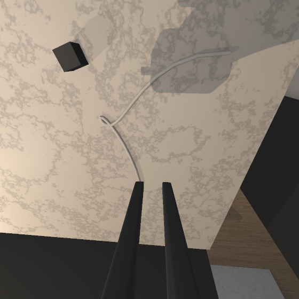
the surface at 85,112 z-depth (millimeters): 319
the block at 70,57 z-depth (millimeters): 242
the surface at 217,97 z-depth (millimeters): 293
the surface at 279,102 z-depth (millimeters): 292
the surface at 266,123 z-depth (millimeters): 314
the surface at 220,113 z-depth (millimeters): 308
